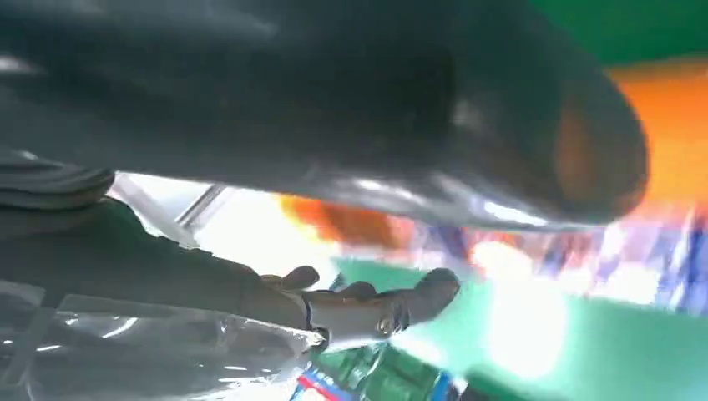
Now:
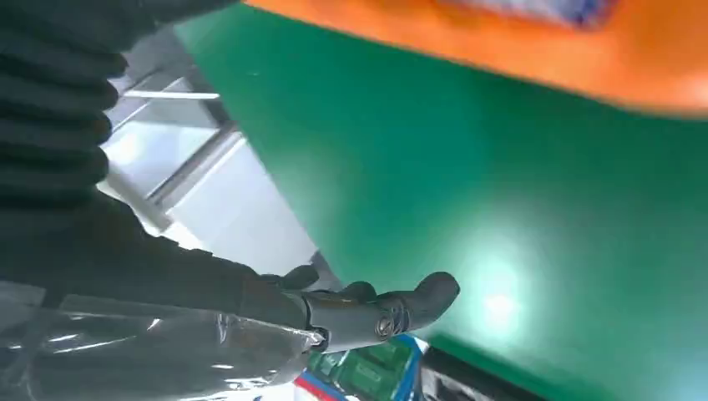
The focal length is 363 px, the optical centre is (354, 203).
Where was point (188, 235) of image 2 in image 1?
hidden
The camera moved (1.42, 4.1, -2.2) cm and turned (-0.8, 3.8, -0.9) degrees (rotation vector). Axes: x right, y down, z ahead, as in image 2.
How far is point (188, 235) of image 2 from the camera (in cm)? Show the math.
Same point in image 1: hidden, so can't triangulate
Estimated depth ≈ 105.5 cm
